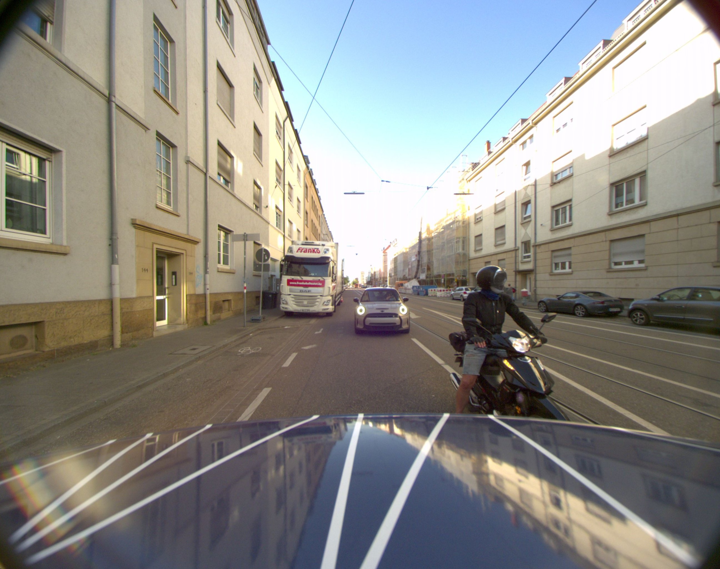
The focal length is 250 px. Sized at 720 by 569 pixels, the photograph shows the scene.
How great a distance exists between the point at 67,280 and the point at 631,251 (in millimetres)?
21692

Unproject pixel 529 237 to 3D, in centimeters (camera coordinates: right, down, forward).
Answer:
(1388, -412, 2089)

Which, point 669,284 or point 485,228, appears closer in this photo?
point 669,284

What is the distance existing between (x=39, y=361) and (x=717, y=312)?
1643 centimetres

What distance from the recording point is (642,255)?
12945 millimetres

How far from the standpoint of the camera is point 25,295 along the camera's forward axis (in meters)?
4.10

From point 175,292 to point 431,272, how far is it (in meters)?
36.4

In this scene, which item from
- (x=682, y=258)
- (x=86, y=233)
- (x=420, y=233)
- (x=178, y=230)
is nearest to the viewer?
(x=86, y=233)

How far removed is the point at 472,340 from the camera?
2.28 metres

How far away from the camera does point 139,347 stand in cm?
628

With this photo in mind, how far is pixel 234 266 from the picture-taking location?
11.4 metres

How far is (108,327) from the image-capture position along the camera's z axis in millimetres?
5398

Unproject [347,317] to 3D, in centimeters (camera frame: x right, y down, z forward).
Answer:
(-71, 154, 1297)

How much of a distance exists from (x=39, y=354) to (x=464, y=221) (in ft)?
111

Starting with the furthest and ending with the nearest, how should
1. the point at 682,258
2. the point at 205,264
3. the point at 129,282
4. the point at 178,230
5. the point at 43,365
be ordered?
1. the point at 682,258
2. the point at 205,264
3. the point at 178,230
4. the point at 129,282
5. the point at 43,365

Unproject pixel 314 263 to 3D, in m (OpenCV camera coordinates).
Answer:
(-2.17, -1.09, 11.54)

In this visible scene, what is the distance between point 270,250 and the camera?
16703 mm

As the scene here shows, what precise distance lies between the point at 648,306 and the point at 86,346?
653 inches

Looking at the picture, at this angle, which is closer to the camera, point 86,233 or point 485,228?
point 86,233

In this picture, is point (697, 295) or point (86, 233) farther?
point (697, 295)

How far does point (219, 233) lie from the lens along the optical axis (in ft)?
34.5

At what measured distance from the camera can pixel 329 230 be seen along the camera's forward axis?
201 feet

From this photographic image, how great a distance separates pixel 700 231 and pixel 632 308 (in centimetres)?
499
